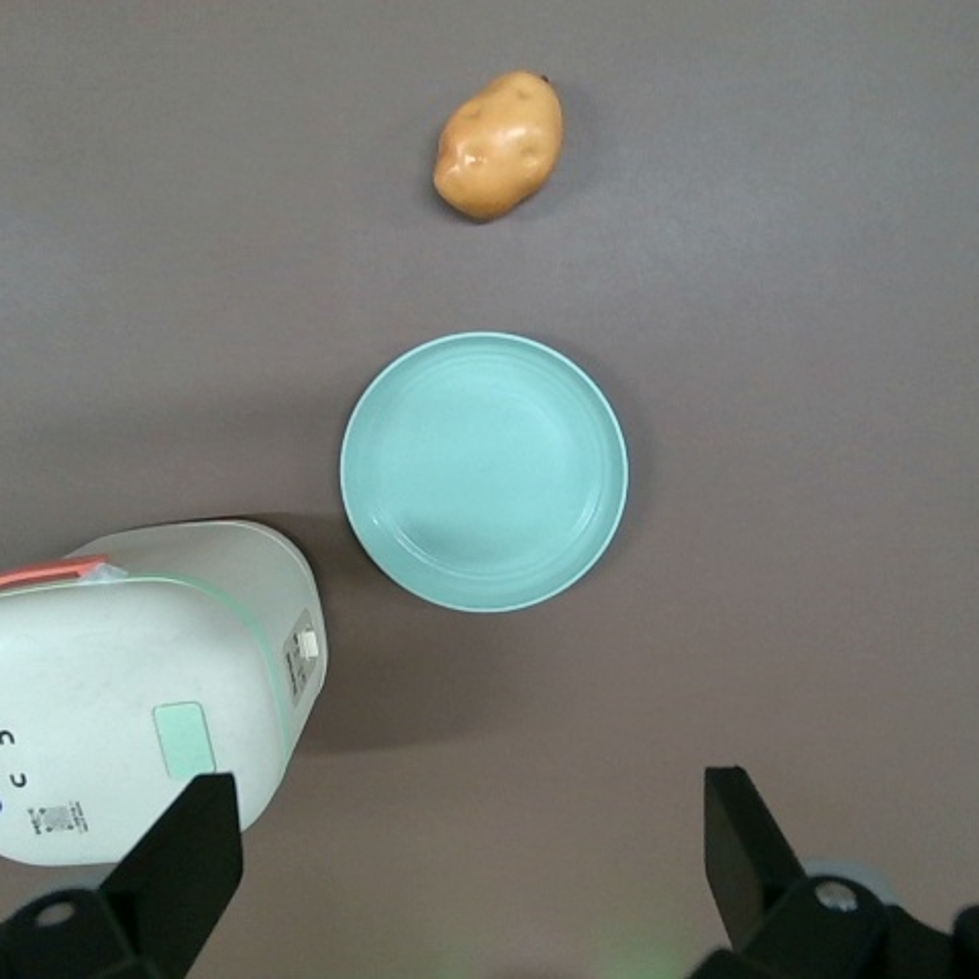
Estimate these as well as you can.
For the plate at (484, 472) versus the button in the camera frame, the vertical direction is up.
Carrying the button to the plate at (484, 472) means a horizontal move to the right in the frame.
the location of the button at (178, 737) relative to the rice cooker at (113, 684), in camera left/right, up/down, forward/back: 3.1 cm to the right, 3.0 cm down and 0.7 cm forward
